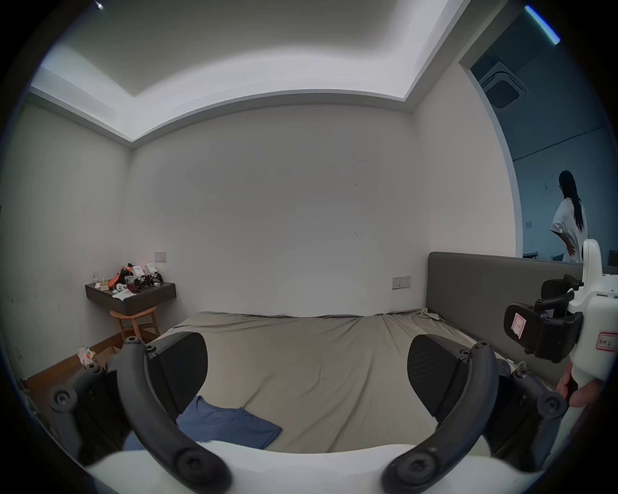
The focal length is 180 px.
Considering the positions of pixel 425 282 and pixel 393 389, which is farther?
pixel 425 282

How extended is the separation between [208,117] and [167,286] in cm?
162.9

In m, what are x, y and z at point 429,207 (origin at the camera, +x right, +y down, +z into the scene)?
(1.042, -0.348, 1.346)

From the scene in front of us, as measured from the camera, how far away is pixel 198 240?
1.374 meters

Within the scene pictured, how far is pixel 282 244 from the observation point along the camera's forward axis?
1370mm

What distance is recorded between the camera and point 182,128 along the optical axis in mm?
1342

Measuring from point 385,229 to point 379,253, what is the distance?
7.61 inches

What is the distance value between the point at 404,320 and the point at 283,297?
95.2cm

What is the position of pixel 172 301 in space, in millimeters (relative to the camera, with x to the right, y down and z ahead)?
(-1319, 519, 1392)

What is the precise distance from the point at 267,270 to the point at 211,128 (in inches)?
57.18

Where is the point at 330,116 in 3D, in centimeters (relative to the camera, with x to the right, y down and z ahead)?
(18.8, -114.8, 133.7)

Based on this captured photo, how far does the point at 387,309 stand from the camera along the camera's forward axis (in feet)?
4.523

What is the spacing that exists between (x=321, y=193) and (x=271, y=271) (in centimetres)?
70.8

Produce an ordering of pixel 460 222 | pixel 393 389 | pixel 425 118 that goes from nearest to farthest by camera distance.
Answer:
1. pixel 393 389
2. pixel 460 222
3. pixel 425 118

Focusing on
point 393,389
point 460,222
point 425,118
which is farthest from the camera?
point 425,118

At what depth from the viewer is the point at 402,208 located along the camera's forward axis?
1350 mm

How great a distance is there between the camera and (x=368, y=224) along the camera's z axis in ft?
4.454

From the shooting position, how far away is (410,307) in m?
1.376

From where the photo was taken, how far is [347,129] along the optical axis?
133.8 cm

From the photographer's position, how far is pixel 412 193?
52.95 inches

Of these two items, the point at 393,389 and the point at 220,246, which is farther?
the point at 220,246

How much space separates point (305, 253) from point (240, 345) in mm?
788

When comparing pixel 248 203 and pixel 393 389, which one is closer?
pixel 393 389
